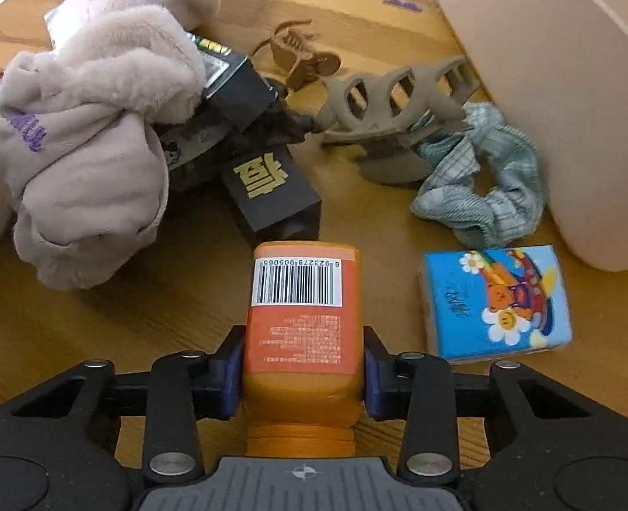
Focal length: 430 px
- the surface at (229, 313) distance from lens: 18.9 centimeters.
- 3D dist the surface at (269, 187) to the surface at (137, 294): 8.0 centimeters.
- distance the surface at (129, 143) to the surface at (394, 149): 12.0 centimeters.
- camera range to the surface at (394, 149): 20.0 centimeters.
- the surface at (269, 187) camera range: 18.0 centimeters.
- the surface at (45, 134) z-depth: 11.9 centimeters.
